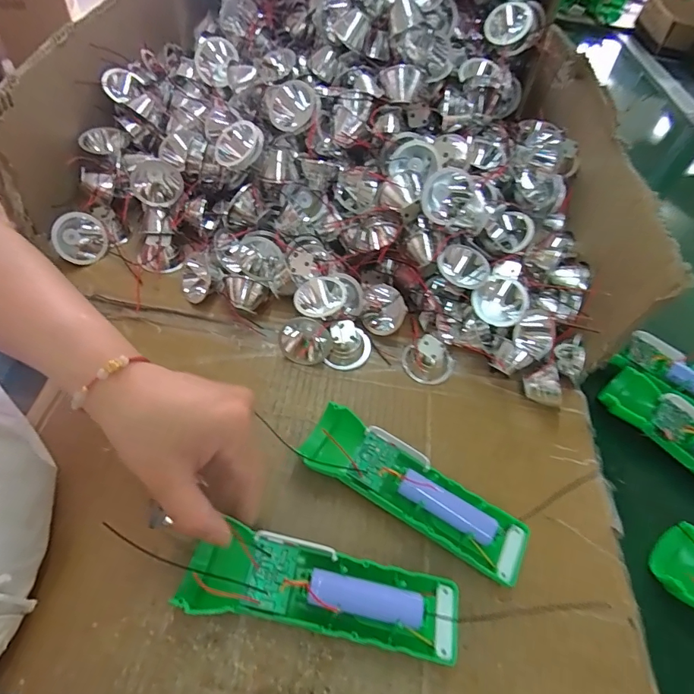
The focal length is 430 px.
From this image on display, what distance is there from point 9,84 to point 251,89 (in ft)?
0.596

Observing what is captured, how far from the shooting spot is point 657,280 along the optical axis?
1.001 feet

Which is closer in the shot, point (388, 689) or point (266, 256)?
point (388, 689)

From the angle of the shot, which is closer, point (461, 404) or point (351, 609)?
point (351, 609)

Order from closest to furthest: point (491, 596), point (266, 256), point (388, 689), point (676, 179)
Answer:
point (388, 689) < point (491, 596) < point (266, 256) < point (676, 179)

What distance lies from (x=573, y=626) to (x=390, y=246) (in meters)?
0.300

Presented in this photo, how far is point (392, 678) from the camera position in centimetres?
24.2

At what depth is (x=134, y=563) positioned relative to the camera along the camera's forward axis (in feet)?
0.874

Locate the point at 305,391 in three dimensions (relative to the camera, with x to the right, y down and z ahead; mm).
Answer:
(-34, 36, 354)

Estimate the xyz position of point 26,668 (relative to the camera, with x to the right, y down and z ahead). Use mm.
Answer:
(-172, 173, 232)

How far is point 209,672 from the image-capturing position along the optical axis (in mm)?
238

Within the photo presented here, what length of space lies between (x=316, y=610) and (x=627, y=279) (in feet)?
1.039

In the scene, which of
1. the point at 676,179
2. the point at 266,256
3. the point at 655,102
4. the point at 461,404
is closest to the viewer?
the point at 461,404

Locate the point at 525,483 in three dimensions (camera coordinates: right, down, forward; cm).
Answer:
(13.2, 10.1, 32.1)

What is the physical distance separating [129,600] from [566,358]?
356 millimetres

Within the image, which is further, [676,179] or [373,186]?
[676,179]

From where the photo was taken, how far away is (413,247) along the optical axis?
1.201 ft

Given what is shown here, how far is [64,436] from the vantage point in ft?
1.013

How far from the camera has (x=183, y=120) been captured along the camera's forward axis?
0.403 m

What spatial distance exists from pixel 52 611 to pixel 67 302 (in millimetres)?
180

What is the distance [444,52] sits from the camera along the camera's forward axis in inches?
15.31

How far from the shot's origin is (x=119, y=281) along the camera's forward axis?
0.385 m

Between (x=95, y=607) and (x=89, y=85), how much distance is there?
0.422 metres
